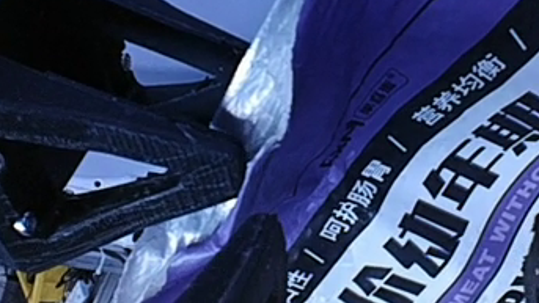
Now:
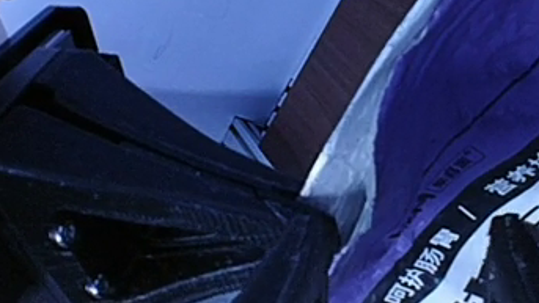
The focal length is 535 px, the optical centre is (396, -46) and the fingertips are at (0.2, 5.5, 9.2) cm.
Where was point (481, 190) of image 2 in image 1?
[409, 119]
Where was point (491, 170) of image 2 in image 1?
[416, 96]
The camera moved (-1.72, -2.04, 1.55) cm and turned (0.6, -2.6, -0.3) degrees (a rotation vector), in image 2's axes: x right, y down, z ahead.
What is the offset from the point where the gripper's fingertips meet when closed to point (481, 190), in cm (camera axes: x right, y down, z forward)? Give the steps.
Same point in image 1: (409, 119)
Lens distortion: too large to triangulate
Depth ≈ 13.8 cm
Right of the camera ≈ 2.4 cm
Down from the camera ≈ 6.6 cm
From the fingertips = (right, down, depth) - fingertips = (2.4, 6.6, 13.8) - (0.2, 5.5, 9.2) = (2.2, 1.1, 4.6) cm
Would closing now pinch that exact spot? no
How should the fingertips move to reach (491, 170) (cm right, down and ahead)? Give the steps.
Same point in image 1: (416, 96)
Lens distortion: too large to triangulate
Depth ≈ 13.5 cm
Right of the camera ≈ 2.6 cm
Down from the camera ≈ 5.9 cm
From the fingertips = (right, down, depth) - fingertips = (2.6, 5.9, 13.5) - (0.2, 5.5, 9.2) = (2.4, 0.4, 4.3) cm
Would closing now pinch that exact spot? no
